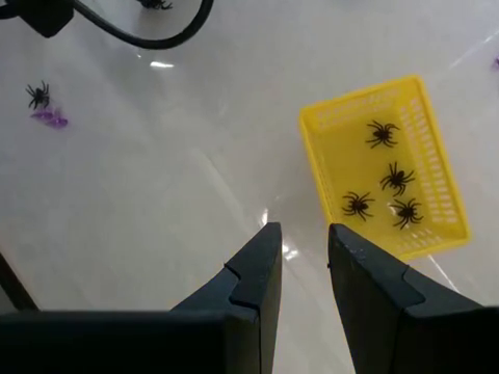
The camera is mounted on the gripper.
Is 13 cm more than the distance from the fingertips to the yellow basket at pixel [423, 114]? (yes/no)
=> no
